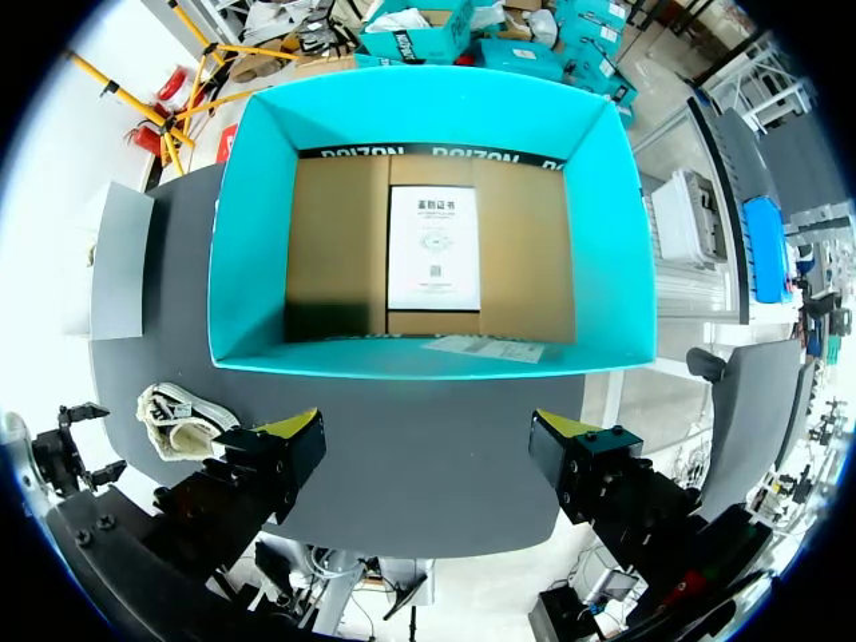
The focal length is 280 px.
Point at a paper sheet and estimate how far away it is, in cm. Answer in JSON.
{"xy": [432, 248], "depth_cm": 34.8}
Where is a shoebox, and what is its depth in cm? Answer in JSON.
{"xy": [248, 228], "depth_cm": 24.1}
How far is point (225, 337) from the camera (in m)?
0.211
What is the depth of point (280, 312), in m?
0.326
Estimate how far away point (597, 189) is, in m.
0.270
